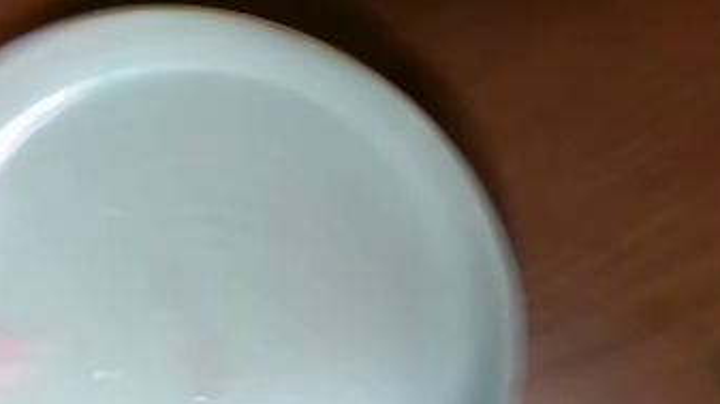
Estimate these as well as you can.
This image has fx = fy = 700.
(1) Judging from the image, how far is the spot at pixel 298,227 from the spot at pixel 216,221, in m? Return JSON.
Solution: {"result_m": 0.024}
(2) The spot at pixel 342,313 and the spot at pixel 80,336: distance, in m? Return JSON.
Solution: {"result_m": 0.081}
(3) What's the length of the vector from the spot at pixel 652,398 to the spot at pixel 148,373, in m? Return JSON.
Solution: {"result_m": 0.165}
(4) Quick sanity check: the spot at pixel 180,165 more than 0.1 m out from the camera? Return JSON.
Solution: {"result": true}
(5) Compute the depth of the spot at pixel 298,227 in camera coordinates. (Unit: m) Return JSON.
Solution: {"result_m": 0.212}
